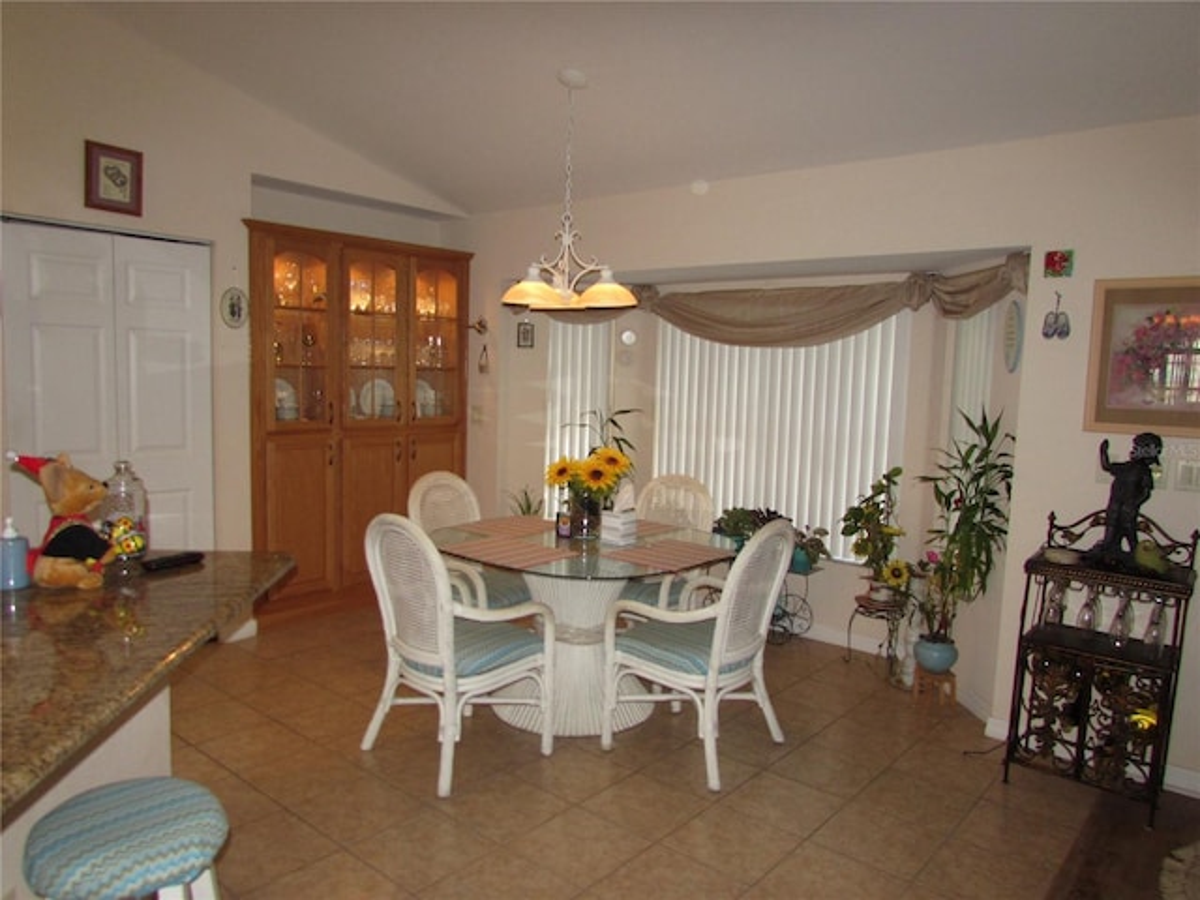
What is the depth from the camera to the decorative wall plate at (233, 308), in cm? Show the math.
Opposite edges: (233, 286), (233, 329)
Real size parallel to the image plane ~ 22.0 cm
Apparent size = 329 - 286 = 43 px
Focal length ~ 830 px
Depth = focal length * real size / apparent size = 830 * 22.0 / 43 = 424.7 cm
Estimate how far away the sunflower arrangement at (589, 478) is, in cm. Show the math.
Opposite edges: (546, 472), (631, 472)
Real size parallel to the image plane ~ 35.9 cm
Apparent size = 631 - 546 = 85 px
Depth = focal length * real size / apparent size = 830 * 35.9 / 85 = 350.6 cm
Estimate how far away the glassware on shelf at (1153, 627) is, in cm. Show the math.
Opposite edges: (1161, 599), (1151, 648)
Real size parallel to the image plane ~ 17.4 cm
Apparent size = sqrt((1161 - 1151)**2 + (648 - 599)**2) = 50 px
Depth = focal length * real size / apparent size = 830 * 17.4 / 50 = 288.8 cm
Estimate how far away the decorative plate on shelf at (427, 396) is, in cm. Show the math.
Opposite edges: (425, 379), (425, 417)
Real size parallel to the image plane ~ 24.0 cm
Apparent size = 417 - 379 = 38 px
Depth = focal length * real size / apparent size = 830 * 24.0 / 38 = 524.2 cm
